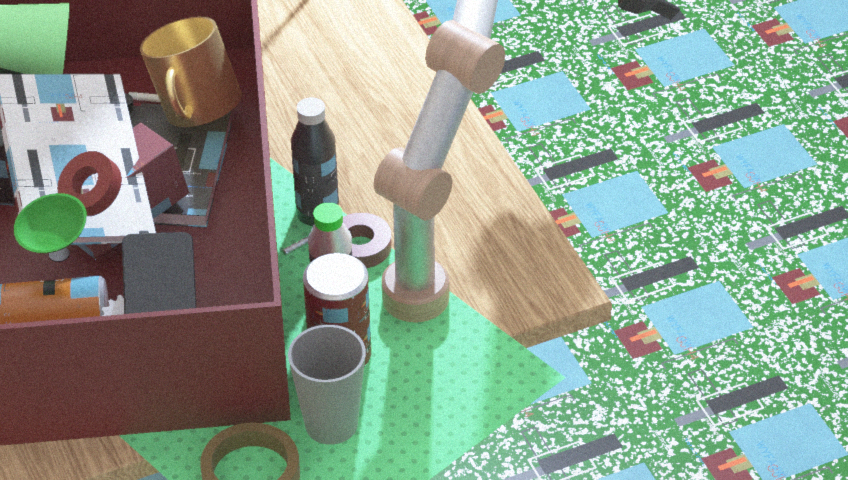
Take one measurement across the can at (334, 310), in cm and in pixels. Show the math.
Actual size ≈ 6.5 cm
Endpoints: (305, 312), (369, 309)
Size in pixels = √((369 - 305)² + (312 - 309)²) = 64 px
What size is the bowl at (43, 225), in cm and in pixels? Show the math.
Actual size ≈ 7.6 cm
Endpoints: (17, 239), (83, 206)
Size in pixels = √((83 - 17)² + (239 - 206)²) = 74 px
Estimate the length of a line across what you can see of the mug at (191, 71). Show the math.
Actual size ≈ 8.9 cm
Endpoints: (154, 86), (227, 57)
Size in pixels = √((227 - 154)² + (86 - 57)²) = 79 px
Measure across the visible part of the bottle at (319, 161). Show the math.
Actual size ≈ 4.9 cm
Endpoints: (292, 163), (336, 160)
Size in pixels = √((336 - 292)² + (163 - 160)²) = 44 px
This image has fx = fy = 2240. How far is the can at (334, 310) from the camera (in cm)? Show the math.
Depth = focal length × actual size / size in pixels = 2240 × 6.5 / 64 = 227.5 cm
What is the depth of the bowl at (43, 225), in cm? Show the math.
Depth = focal length × actual size / size in pixels = 2240 × 7.6 / 74 = 230.1 cm
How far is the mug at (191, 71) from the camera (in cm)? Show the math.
Depth = focal length × actual size / size in pixels = 2240 × 8.9 / 79 = 252.4 cm
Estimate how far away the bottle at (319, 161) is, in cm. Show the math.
Depth = focal length × actual size / size in pixels = 2240 × 4.9 / 44 = 249.5 cm
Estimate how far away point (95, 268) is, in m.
2.440
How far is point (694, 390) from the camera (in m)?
3.151
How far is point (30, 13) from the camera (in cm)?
250.0
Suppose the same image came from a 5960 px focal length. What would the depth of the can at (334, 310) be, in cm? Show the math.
Depth = focal length × actual size / size in pixels = 5960 × 6.5 / 64 = 605.3 cm
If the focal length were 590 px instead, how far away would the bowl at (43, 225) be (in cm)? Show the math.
Depth = focal length × actual size / size in pixels = 590 × 7.6 / 74 = 60.6 cm
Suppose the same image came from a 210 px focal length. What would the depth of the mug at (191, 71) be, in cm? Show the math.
Depth = focal length × actual size / size in pixels = 210 × 8.9 / 79 = 23.7 cm
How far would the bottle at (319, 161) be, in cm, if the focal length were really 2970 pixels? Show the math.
Depth = focal length × actual size / size in pixels = 2970 × 4.9 / 44 = 330.8 cm
